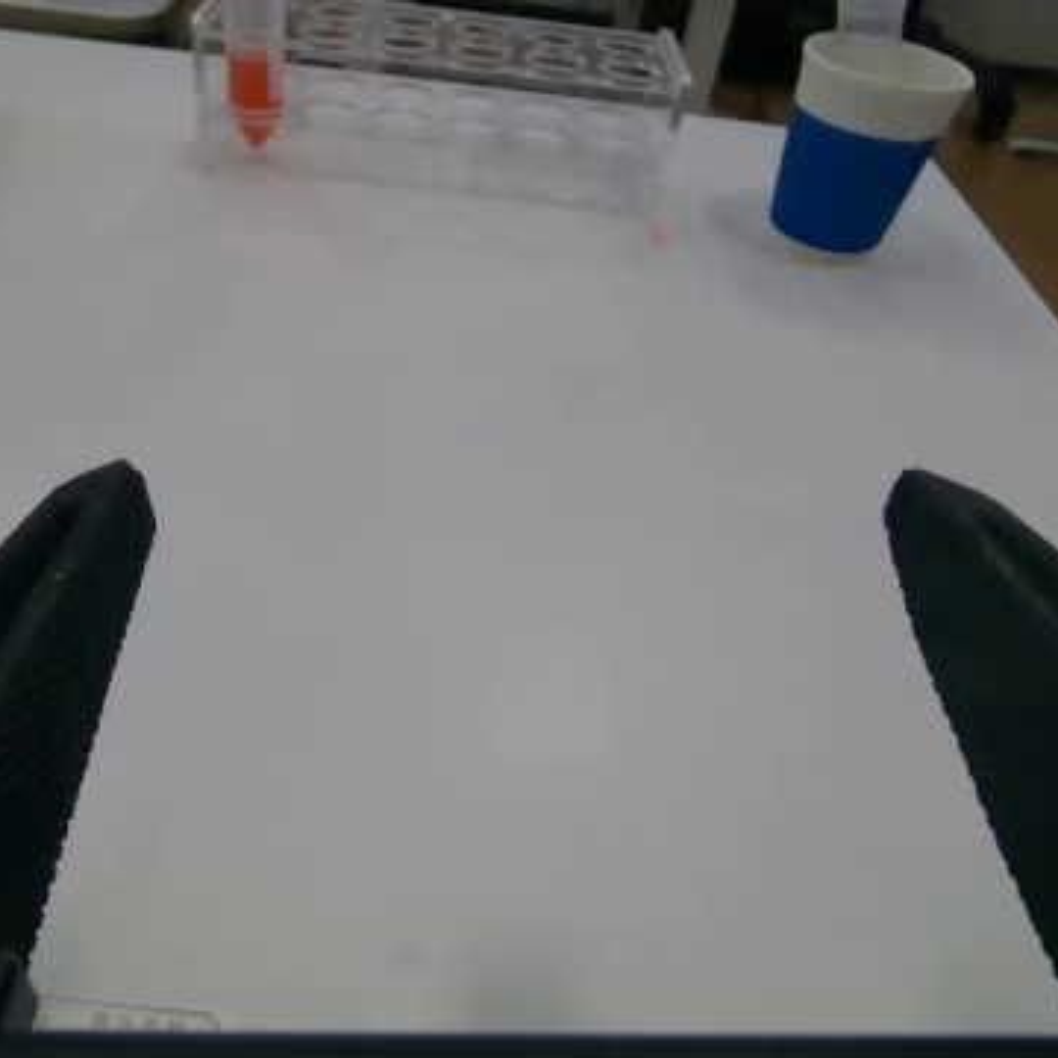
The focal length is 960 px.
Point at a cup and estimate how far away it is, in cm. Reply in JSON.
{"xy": [883, 89], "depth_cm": 42.0}
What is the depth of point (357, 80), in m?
0.512
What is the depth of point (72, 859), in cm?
23.1
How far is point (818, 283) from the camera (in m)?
0.473
